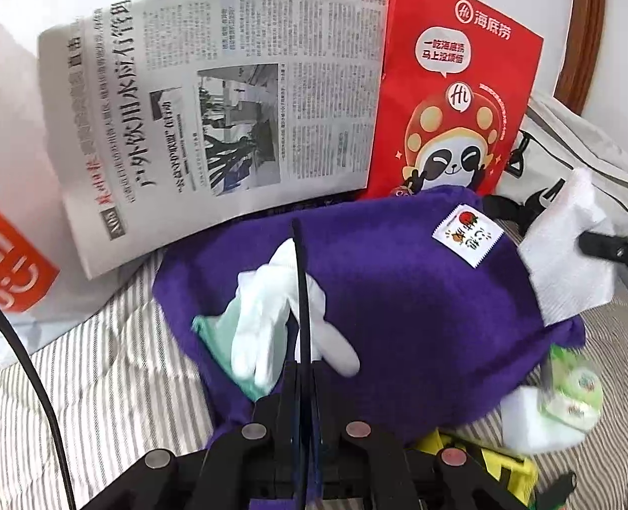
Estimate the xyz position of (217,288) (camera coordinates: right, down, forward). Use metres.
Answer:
(-0.080, 0.027, 0.244)

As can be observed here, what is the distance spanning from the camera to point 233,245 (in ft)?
0.846

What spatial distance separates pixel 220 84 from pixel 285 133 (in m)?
0.068

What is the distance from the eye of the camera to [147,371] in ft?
0.651

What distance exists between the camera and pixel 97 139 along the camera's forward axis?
16.0 cm

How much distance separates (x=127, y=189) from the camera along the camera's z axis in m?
0.177

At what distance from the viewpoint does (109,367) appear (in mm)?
194

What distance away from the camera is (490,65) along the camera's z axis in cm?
25.2

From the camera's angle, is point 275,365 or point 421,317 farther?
point 421,317

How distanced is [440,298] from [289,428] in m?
0.230

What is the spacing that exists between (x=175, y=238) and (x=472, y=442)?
25.7 centimetres

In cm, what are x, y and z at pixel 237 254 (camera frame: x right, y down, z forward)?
(-6.5, -0.1, 25.9)

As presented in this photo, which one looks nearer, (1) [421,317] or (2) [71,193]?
(2) [71,193]

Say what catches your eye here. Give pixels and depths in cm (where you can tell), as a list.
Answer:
- purple towel (417, 304): 25.9 cm
- newspaper (217, 109): 20.6 cm
- white glove (272, 314): 20.0 cm
- mint cloth (217, 329): 19.7 cm
- thin black strap (302, 294)

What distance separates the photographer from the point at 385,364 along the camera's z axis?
21.6cm

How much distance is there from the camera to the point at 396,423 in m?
0.182

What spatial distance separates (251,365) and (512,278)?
0.917 feet

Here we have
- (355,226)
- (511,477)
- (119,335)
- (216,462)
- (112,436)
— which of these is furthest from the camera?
(355,226)
